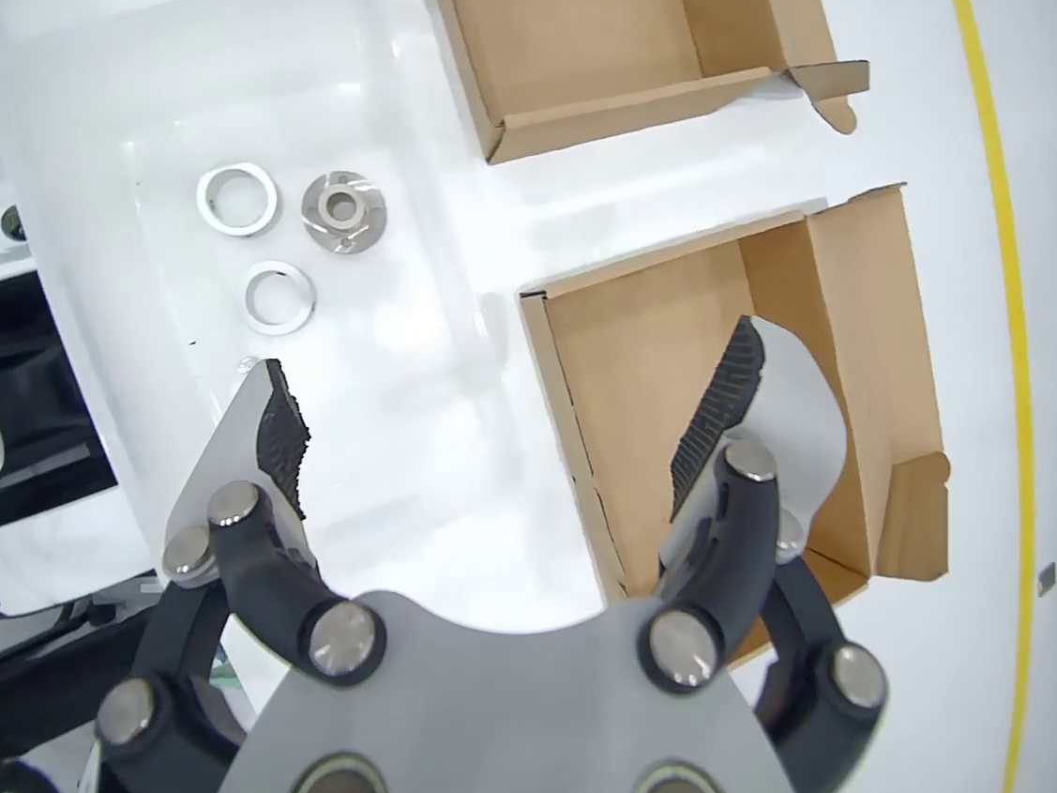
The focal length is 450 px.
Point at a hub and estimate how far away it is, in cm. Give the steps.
Position in the image: (345, 210)
Edge pixels: (311, 183), (376, 242)
Span in pixels = √((376 − 311)² + (242 − 183)²) = 88 px
Physical span ≈ 5.8 cm
Depth = focal length × physical span ÷ span in pixels = 450 × 5.8 ÷ 88 = 29.7 cm
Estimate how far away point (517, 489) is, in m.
0.357
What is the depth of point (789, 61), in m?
0.322
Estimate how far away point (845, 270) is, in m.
0.394
